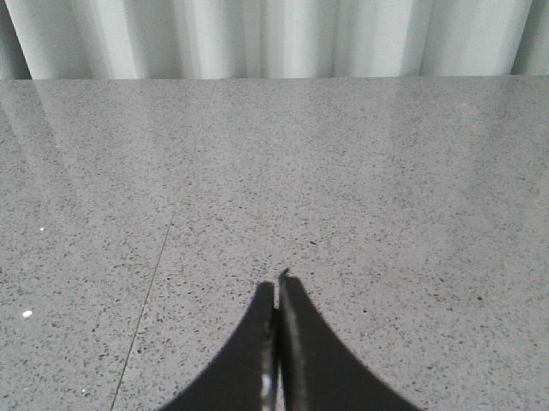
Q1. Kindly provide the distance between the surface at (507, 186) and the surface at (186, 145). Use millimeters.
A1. ~332 millimeters

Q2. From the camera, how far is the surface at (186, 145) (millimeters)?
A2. ~475 millimeters

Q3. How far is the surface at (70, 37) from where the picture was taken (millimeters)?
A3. ~628 millimeters

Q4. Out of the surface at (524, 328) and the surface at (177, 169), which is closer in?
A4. the surface at (524, 328)

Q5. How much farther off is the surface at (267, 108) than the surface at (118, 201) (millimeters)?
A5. ~156 millimeters

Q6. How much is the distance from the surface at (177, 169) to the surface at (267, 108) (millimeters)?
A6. ~169 millimeters

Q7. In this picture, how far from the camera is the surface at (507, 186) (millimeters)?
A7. ~408 millimeters

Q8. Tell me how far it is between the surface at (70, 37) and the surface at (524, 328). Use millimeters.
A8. ~661 millimeters

